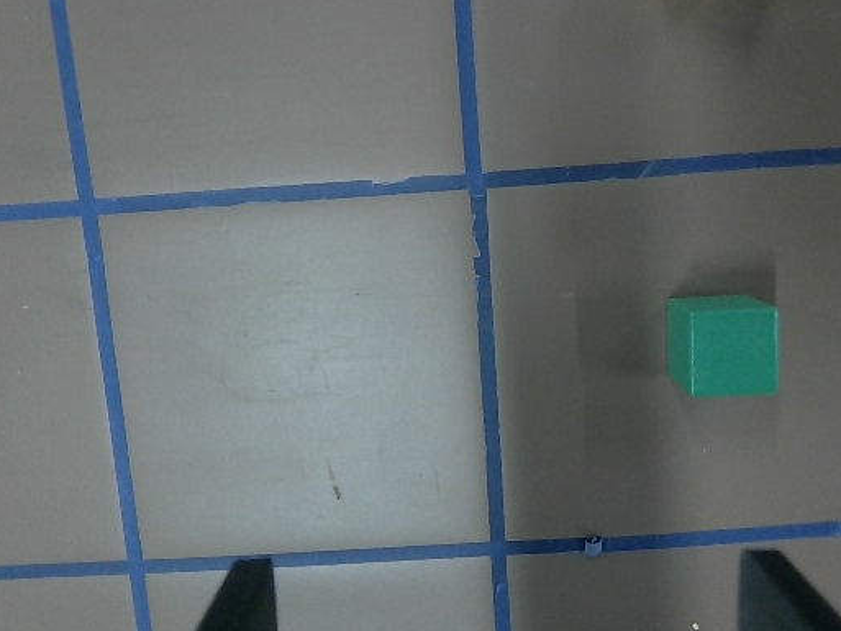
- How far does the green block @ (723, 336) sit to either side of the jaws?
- right by 14.5 cm
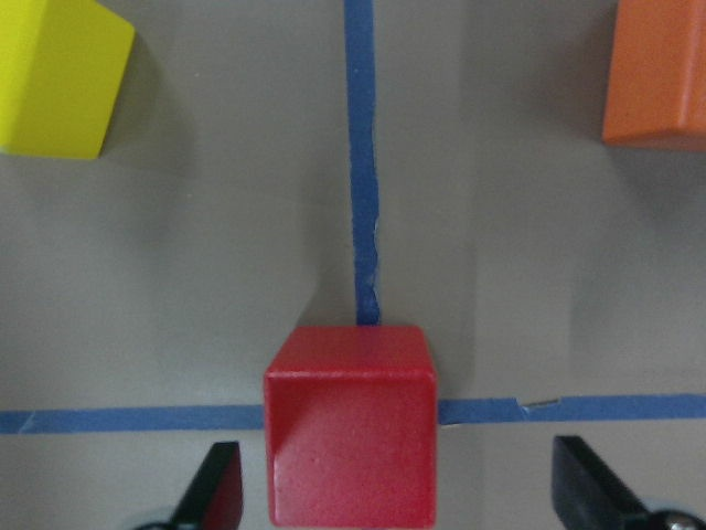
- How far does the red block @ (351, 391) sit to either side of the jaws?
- left by 1.3 cm
